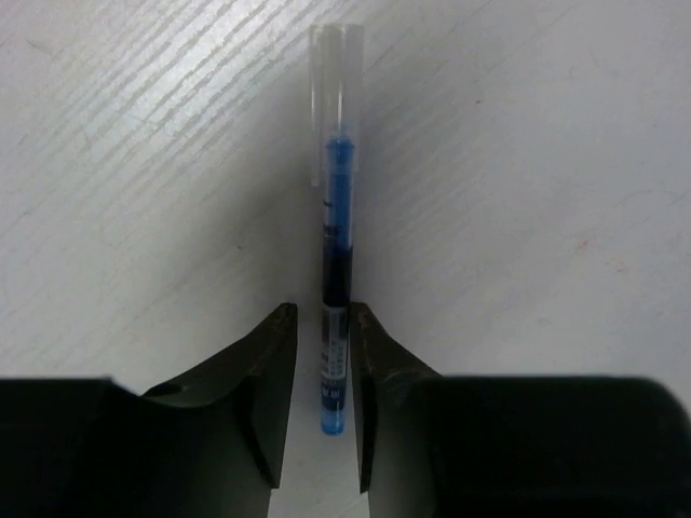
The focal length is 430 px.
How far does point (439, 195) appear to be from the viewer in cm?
14.2

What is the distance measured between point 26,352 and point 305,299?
0.319 feet

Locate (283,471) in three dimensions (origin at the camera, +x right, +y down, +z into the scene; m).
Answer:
(-0.023, 0.089, 0.180)

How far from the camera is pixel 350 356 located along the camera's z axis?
157 mm

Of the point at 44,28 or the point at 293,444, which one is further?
the point at 293,444

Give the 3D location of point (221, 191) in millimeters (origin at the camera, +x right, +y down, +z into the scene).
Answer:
(-36, -22, 132)

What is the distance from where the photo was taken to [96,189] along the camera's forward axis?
0.127m

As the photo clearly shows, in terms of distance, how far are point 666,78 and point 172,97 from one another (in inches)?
6.10

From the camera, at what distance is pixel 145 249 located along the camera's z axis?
0.445 ft

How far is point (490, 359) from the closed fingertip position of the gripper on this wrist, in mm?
74

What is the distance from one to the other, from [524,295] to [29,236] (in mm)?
171

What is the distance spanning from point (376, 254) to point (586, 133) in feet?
0.264

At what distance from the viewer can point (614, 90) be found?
13.5cm

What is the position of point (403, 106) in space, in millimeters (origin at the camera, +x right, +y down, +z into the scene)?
(20, -48, 129)

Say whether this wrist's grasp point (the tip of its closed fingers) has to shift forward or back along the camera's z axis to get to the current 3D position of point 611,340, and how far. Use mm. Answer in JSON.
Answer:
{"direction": "forward", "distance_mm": 26}

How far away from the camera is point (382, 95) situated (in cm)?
12.7

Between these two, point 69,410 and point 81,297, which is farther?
point 81,297

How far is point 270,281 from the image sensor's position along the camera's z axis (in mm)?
146

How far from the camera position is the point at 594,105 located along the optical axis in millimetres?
136

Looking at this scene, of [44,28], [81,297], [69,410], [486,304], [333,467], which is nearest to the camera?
[69,410]

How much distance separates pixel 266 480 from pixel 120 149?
10.0 cm

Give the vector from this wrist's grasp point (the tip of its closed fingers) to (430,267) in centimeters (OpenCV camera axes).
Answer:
(3.8, -1.5, 0.2)

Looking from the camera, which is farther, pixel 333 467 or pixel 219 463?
pixel 333 467

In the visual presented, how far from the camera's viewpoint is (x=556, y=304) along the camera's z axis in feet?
0.541

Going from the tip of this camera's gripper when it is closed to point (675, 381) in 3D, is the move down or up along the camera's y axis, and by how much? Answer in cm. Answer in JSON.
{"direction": "down", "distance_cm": 3.7}

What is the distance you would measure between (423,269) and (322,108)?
0.213 feet

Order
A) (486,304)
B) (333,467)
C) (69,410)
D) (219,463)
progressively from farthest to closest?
(333,467), (486,304), (219,463), (69,410)
